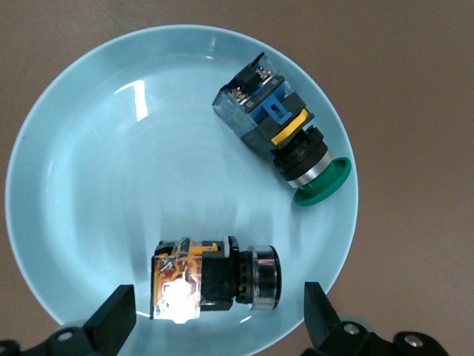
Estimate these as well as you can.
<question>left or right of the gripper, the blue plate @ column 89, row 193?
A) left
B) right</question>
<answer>A</answer>
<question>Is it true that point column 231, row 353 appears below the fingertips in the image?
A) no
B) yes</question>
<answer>B</answer>
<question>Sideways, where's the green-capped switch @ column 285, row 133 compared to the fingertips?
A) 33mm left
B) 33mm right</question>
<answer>B</answer>
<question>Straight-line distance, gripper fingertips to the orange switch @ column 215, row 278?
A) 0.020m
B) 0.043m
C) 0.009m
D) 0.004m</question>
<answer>A</answer>
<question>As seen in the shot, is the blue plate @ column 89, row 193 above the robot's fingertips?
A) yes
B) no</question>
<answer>A</answer>
